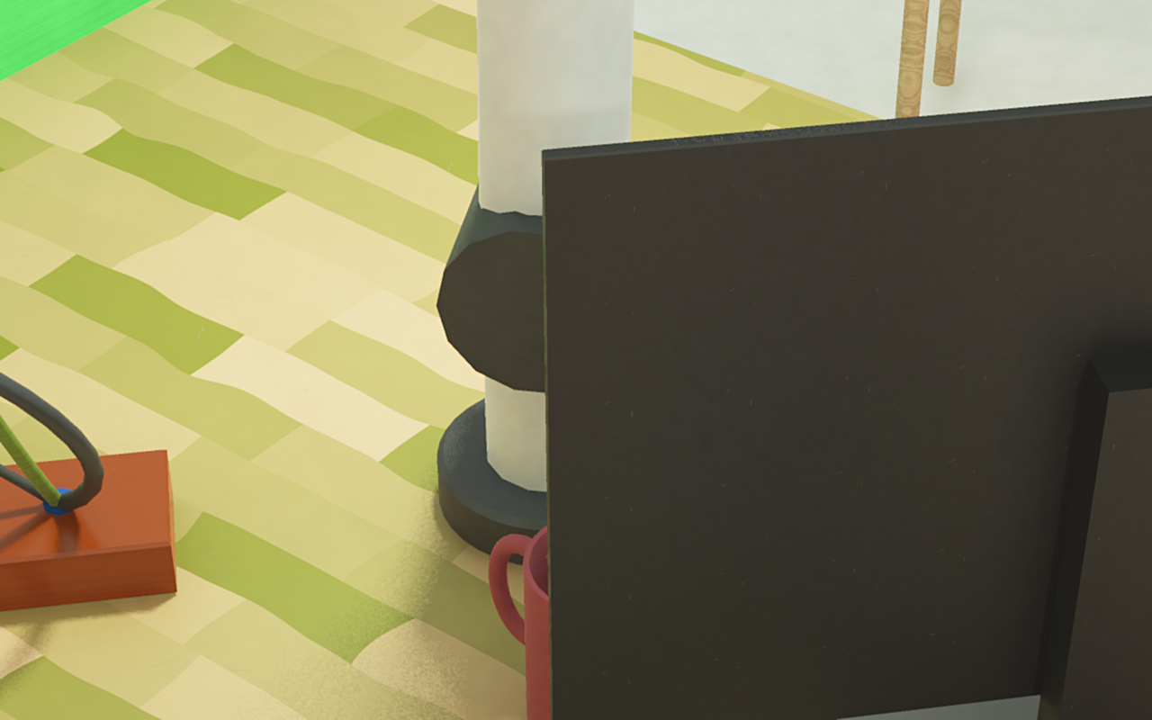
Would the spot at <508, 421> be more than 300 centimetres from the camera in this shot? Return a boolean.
False
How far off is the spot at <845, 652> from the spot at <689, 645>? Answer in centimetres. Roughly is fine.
8 centimetres
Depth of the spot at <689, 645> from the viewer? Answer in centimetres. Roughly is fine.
113 centimetres
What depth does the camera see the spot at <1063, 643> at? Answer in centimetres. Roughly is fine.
114 centimetres
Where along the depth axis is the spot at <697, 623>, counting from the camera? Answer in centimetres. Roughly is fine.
112 centimetres
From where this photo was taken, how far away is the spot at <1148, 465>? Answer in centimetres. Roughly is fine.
107 centimetres
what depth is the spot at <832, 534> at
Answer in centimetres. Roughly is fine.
110 centimetres
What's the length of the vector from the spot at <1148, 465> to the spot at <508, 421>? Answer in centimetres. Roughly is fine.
41 centimetres
